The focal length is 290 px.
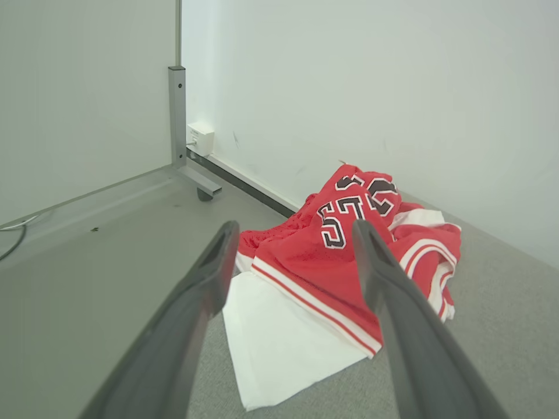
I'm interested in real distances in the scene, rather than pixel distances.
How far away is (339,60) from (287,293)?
0.605m

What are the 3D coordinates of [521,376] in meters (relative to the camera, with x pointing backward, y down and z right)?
(-0.253, 0.166, 0.240)

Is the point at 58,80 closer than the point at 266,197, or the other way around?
the point at 58,80

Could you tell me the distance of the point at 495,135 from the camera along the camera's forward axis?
553 millimetres

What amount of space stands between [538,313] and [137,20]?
0.946m

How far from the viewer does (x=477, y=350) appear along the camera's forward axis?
10.63 inches

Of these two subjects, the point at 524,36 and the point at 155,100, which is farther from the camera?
the point at 155,100

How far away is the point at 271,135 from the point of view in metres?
0.877

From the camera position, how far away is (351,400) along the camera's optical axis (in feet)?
0.766

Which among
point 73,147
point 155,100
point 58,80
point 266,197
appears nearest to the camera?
point 58,80

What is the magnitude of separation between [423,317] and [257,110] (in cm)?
88.1

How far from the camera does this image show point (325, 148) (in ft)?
2.575

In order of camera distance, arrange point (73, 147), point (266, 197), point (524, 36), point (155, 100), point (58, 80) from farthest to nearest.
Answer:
point (266, 197)
point (155, 100)
point (73, 147)
point (58, 80)
point (524, 36)

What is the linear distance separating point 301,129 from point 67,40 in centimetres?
56.5

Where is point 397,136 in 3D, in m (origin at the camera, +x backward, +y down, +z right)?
(-0.665, -0.174, 0.282)

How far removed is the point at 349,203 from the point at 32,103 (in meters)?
0.721

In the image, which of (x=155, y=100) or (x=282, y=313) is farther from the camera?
(x=155, y=100)

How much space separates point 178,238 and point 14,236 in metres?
0.445

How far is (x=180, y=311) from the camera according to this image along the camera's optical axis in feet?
0.237

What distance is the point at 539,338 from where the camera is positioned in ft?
0.944

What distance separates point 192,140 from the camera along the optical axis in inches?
41.25

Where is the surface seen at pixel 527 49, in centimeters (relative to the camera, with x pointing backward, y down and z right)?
(-48.3, -29.2, 45.0)

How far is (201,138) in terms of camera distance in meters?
1.017
